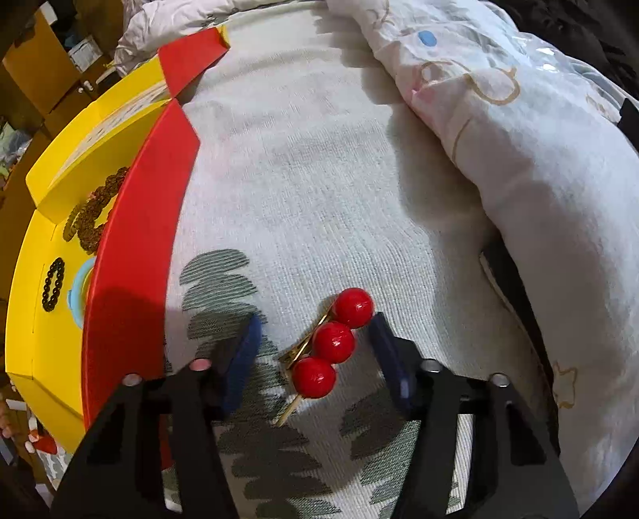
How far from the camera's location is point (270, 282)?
0.13 m

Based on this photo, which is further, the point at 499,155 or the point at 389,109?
the point at 389,109

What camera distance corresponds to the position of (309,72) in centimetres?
20.1

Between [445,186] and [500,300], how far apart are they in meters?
0.08

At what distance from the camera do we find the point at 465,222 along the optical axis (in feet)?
0.43

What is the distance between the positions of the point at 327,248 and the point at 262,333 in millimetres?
56

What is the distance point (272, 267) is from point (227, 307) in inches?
1.29

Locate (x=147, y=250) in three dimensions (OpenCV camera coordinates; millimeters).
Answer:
(-96, -3, 118)

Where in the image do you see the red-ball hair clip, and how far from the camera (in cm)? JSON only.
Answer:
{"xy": [334, 343], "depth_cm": 9.8}

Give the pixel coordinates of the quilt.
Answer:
[539, 180]

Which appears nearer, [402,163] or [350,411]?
[350,411]

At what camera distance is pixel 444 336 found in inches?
4.46

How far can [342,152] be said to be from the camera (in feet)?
0.51

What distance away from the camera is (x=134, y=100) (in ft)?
0.81

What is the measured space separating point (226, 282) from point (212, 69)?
0.901 feet

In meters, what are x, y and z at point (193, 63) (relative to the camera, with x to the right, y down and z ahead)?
(-0.129, -0.205, 0.179)

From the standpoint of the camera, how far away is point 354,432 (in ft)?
0.31

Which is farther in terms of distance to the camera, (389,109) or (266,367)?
(389,109)

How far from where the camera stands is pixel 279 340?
11.5 centimetres
